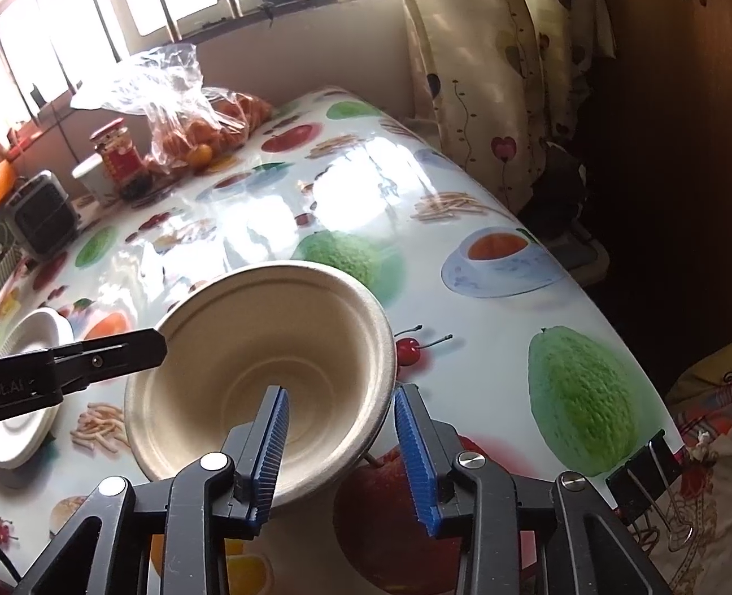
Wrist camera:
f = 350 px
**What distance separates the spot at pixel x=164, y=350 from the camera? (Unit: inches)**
It's 5.7 in away.

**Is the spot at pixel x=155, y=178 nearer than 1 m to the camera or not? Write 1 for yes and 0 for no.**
1

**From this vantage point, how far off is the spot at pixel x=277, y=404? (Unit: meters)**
Depth: 0.106 m.

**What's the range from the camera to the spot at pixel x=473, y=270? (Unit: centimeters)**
Estimated at 23.4 cm.

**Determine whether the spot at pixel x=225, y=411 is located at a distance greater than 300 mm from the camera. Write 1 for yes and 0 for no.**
0

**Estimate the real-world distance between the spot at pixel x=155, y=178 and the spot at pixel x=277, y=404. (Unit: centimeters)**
Around 55.4 cm.

